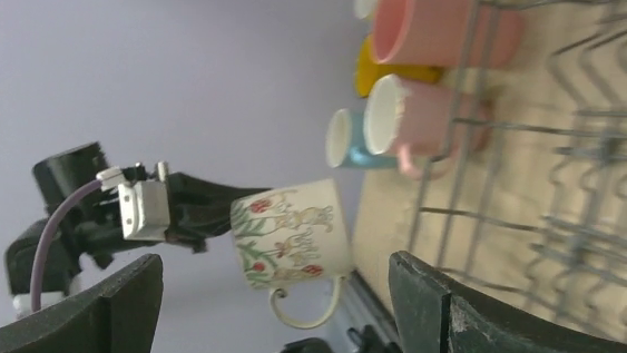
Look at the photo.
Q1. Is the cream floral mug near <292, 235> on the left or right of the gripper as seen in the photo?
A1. Right.

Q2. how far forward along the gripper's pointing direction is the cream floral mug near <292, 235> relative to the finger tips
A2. ~0.17 meters.

